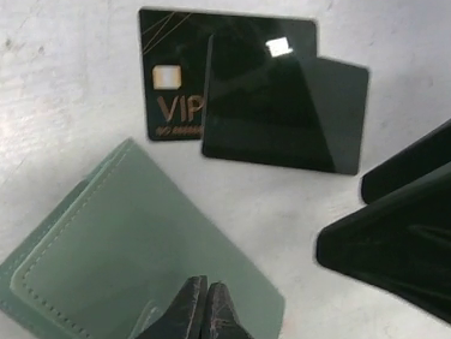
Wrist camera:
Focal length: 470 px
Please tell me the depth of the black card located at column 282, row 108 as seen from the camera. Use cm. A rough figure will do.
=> Estimated at 22 centimeters.
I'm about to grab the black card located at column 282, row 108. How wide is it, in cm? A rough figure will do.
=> Approximately 5 centimeters.
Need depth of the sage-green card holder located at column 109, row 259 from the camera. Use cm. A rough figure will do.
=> Maybe 16 centimeters.
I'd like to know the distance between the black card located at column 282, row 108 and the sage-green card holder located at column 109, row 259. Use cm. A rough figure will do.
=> 11 centimeters or so.
